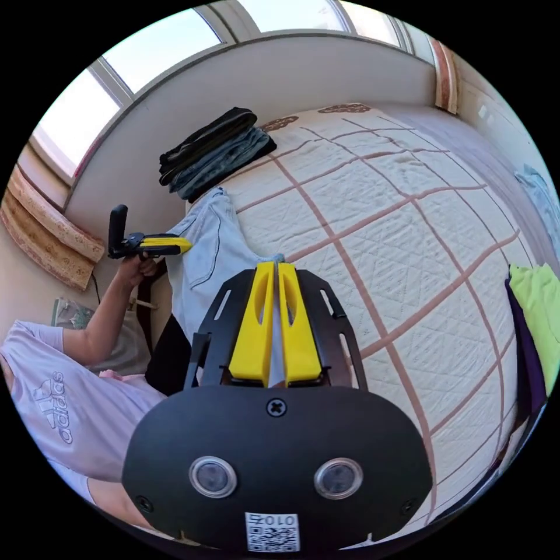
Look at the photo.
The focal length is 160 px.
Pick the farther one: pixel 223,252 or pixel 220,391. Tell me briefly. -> Pixel 223,252 is further away.
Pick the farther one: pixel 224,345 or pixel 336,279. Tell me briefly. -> Pixel 336,279 is further away.
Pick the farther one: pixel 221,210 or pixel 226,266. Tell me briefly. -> Pixel 221,210 is further away.
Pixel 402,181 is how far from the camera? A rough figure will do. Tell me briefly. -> Somewhere near 270 millimeters.
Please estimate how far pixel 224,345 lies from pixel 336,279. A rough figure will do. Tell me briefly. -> Straight line: 216 millimeters.
